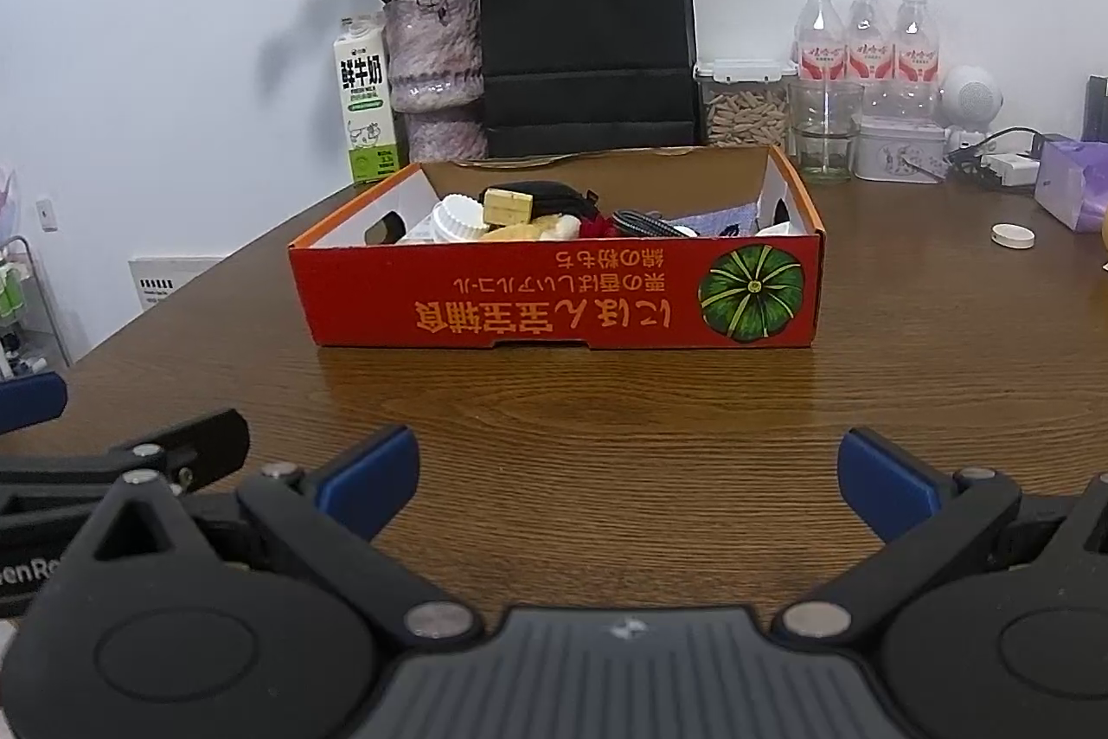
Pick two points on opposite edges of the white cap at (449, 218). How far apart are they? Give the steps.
Physical span ≈ 3.7 cm
Opposite edges: (431, 220), (483, 216)
Apparent span = √((483 - 431)² + (220 - 216)²) = 52 px
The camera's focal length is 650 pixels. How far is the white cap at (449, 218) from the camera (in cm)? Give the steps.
Distance = focal length × physical span / apparent span = 650 × 3.7 / 52 = 46.2 cm
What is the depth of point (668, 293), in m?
0.365
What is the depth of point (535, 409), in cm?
33.7
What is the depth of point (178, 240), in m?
1.108
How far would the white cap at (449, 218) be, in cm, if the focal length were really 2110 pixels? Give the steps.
Distance = focal length × physical span / apparent span = 2110 × 3.7 / 52 = 150.1 cm
